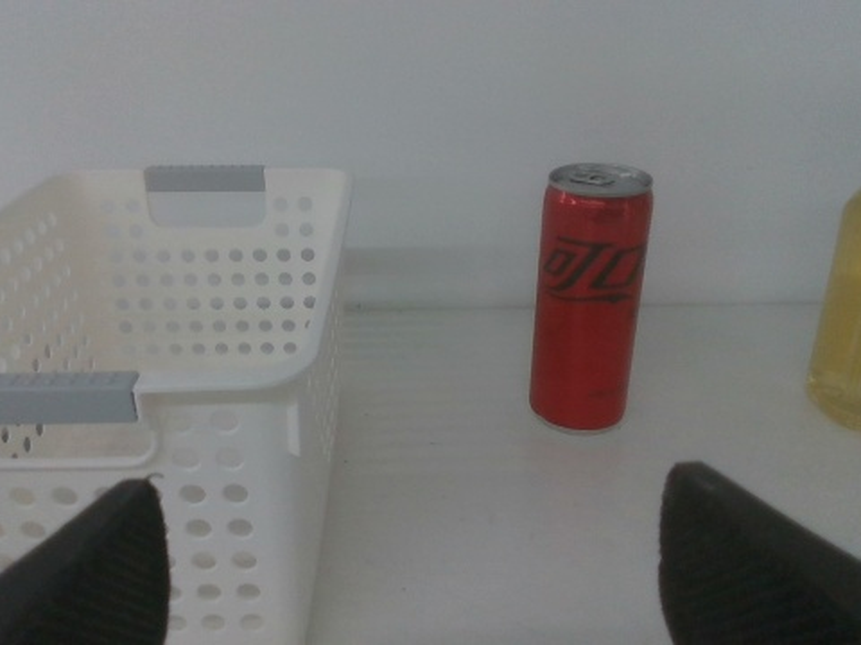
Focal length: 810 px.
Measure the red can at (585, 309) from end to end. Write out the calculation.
Physical size ≈ 14.9 cm
Edges: (572, 428), (602, 166)
Apparent size = √((602 - 572)² + (428 - 166)²) = 264 px
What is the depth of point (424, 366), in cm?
56.2
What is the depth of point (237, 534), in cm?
29.2
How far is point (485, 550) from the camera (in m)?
0.393
